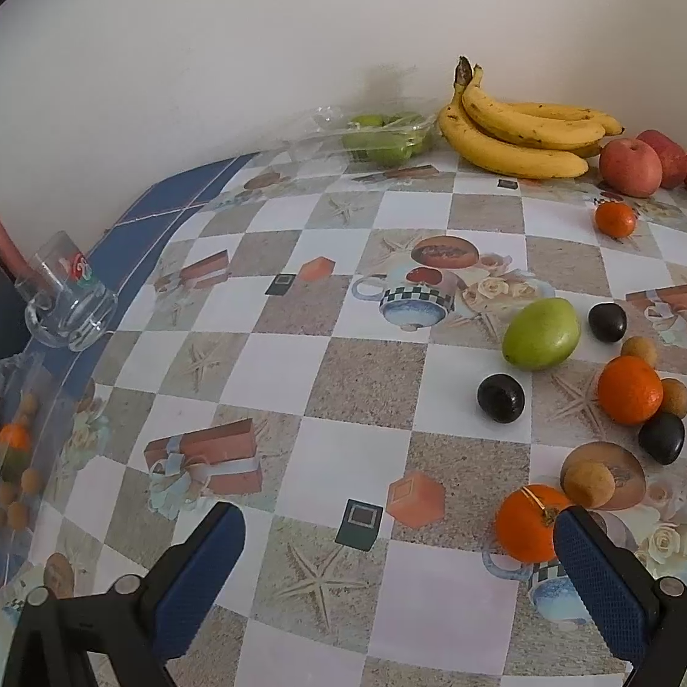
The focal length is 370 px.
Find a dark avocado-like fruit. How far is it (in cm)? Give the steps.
Position in the image: (498, 392)
Opposite edges: (483, 380), (519, 415)
Size in the image = √((519 - 483)² + (415 - 380)²) = 50 px
True size ≈ 2.7 cm
Distance = focal length × true size / size in the image = 370 × 2.7 / 50 = 20.0 cm
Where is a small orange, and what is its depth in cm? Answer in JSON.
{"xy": [630, 386], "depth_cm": 17.1}
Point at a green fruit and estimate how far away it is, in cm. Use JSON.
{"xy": [542, 334], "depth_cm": 19.3}
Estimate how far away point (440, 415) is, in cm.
21.2
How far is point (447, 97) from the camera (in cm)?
37.8
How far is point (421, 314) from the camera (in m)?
0.252
